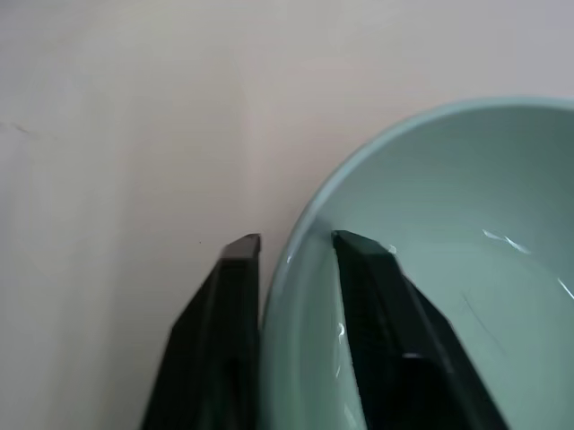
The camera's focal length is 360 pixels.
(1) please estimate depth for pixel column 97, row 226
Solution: Roughly 141 millimeters.
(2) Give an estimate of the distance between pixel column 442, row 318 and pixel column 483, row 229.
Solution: The distance is about 56 millimeters.
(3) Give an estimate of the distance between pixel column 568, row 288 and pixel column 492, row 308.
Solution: Estimated: 24 millimeters.
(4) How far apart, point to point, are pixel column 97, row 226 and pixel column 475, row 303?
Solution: About 140 millimeters apart.
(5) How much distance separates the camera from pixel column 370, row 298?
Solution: Approximately 68 millimeters.
